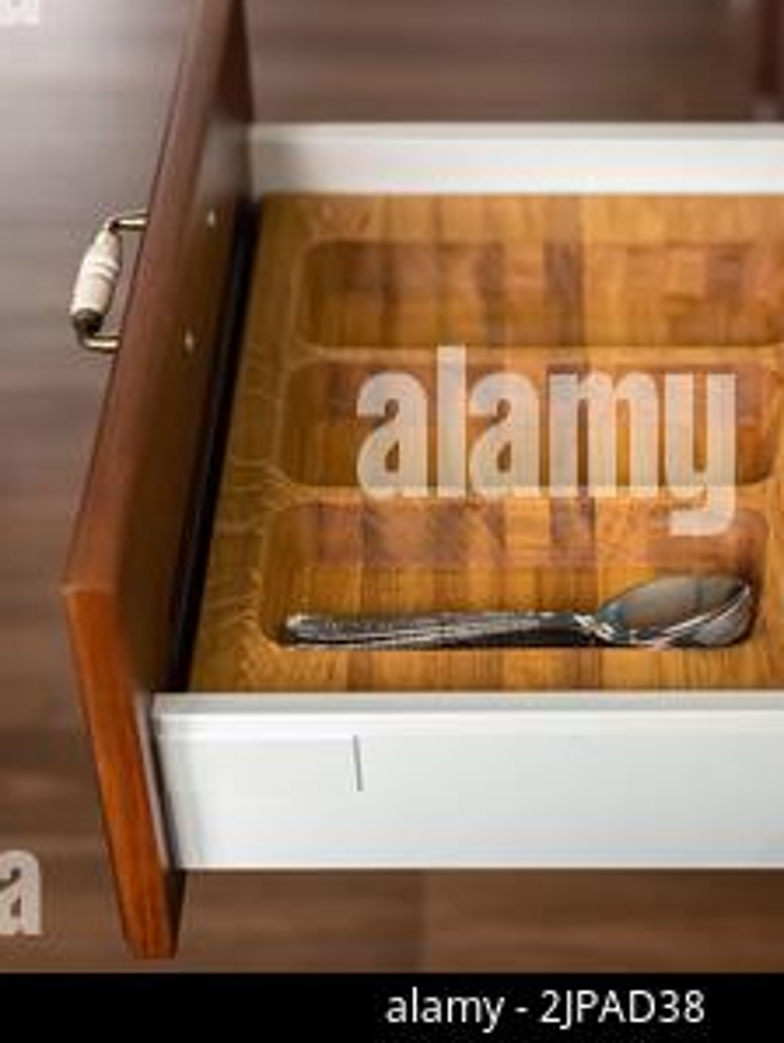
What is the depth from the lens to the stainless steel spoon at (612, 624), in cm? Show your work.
Opposite edges: (288, 618), (754, 616)
Physical size across the view ≈ 24.1 cm
Size in the image = √((754 − 288)² + (618 − 616)²) = 466 px
Focal length ≈ 2260 px
Distance = focal length × physical size / size in the image = 2260 × 24.1 / 466 = 116.9 cm
